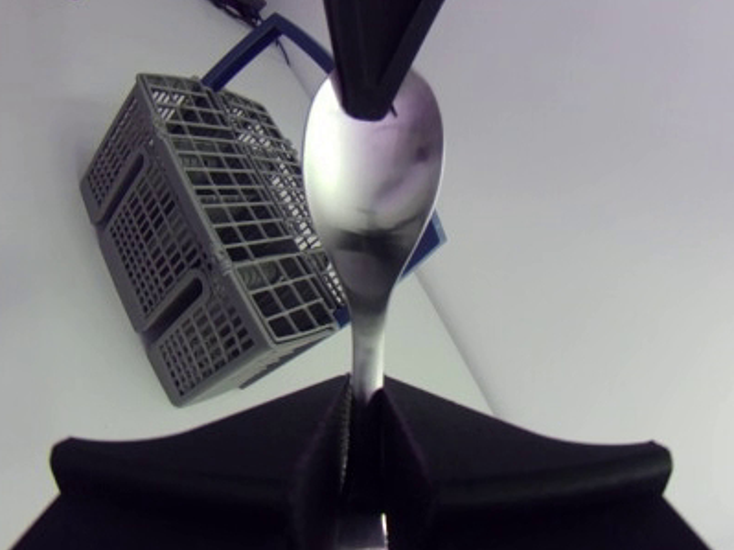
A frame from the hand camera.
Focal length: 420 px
[request] Which is further off, the surface at <11, 216> or the surface at <582, 438>?
[reply] surface at <582, 438>
[request] I want the one farther from the camera, the surface at <692, 186> or the surface at <365, 326>.
[reply] surface at <692, 186>
[request] i need the depth for the surface at <197, 124>
Answer in m. Leave out the unit.
[reply] 0.261
[request] Give the depth of the surface at <683, 212> relative to the camera. Answer in m. Leave out the unit.
[reply] 0.550
[request] Camera distance of the surface at <57, 151> (m)? Leave out the unit.
[reply] 0.285
